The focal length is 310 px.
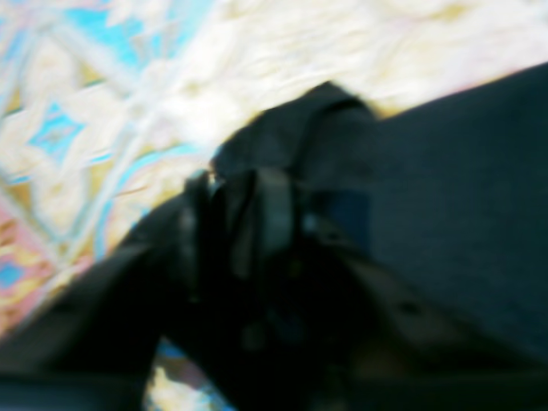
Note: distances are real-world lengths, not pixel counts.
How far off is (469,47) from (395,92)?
0.079 feet

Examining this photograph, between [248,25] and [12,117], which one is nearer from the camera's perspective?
[248,25]

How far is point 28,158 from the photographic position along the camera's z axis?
0.484 feet

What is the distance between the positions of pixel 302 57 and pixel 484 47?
57 mm

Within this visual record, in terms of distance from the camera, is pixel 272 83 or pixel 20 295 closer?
pixel 272 83

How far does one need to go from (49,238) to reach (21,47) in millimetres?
100

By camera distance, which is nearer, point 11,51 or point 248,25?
point 248,25

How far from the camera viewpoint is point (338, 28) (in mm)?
112

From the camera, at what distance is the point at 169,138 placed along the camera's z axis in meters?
0.13

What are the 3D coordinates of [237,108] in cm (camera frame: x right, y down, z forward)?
(-1.5, -3.8, 12.1)

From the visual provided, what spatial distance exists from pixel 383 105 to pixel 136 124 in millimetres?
100

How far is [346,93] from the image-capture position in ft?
0.35

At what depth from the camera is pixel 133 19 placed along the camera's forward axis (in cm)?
13.2

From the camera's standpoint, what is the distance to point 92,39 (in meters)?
0.14

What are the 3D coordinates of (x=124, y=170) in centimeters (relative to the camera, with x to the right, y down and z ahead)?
(-6.8, -1.6, 13.4)

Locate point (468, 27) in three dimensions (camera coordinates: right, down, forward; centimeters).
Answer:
(6.1, -5.6, 10.3)

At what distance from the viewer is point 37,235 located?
147 millimetres

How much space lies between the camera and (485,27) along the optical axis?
0.10 meters

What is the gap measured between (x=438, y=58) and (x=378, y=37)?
21mm

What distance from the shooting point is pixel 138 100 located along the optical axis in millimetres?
132

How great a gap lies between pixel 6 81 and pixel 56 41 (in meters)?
0.04
